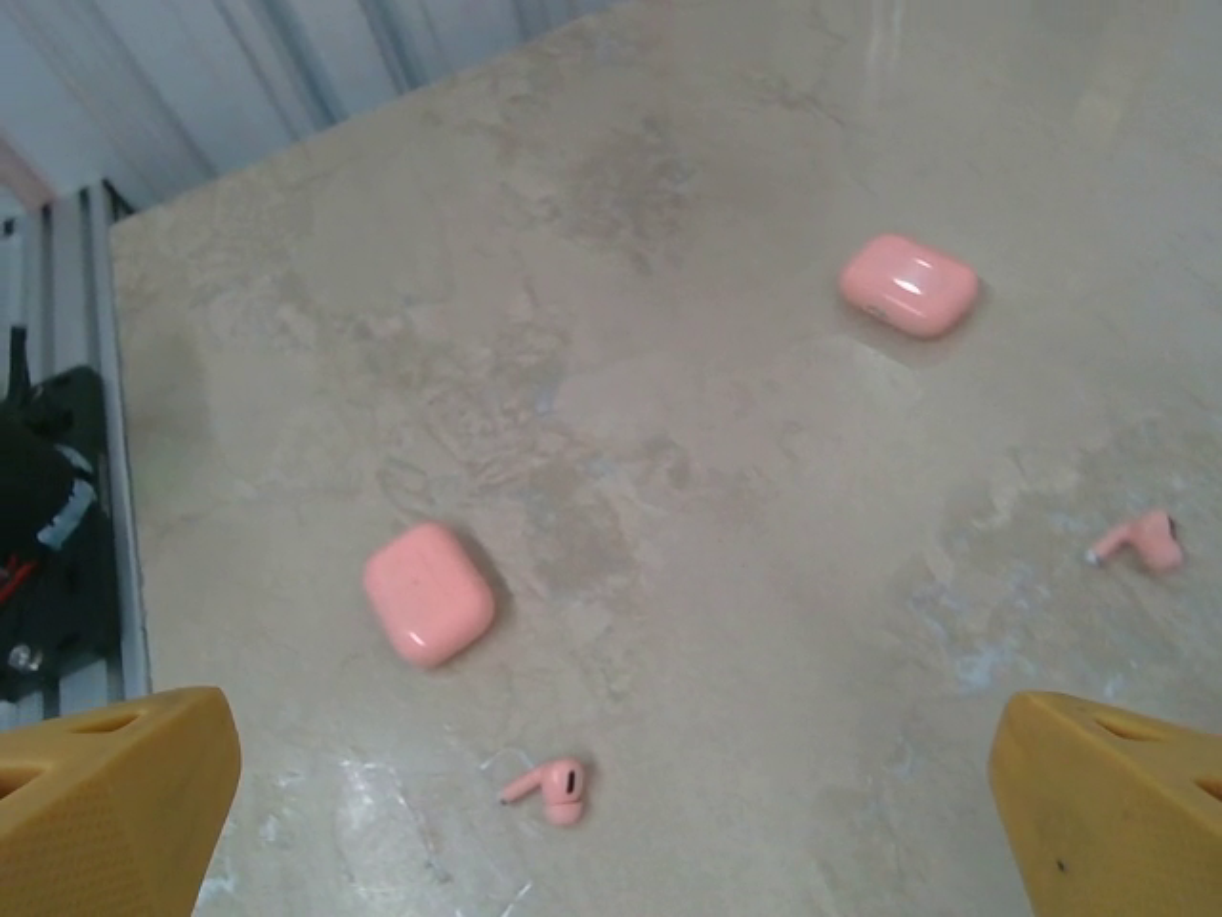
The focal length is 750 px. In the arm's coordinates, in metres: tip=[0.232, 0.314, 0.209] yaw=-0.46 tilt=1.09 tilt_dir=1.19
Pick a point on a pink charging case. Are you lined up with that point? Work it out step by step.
Pink charging case: pixel (913, 287)
Spot straight below the gripper: (703, 885)
Gap right in the image ≈ 0.116 m
Gap up in the image ≈ 0.239 m
Image right, in the arm's axes = (cos(yaw), sin(yaw)) = (cos(-0.46), sin(-0.46)) = (0.896, -0.444)
Image up, in the arm's axes = (-sin(yaw), cos(yaw)) = (0.444, 0.896)
Move = gap right × image right + gap up × image up = 0.116 × (0.896, -0.444) + 0.239 × (0.444, 0.896) = (0.210, 0.163) m
New position = tip + move = (0.232, 0.314) + (0.210, 0.163) = (0.442, 0.477) m
Length of the move = √(0.210² + 0.163²) = 0.266 m
Lined up (within 0.02 m)? 0.266 ≥ 0.02, so no
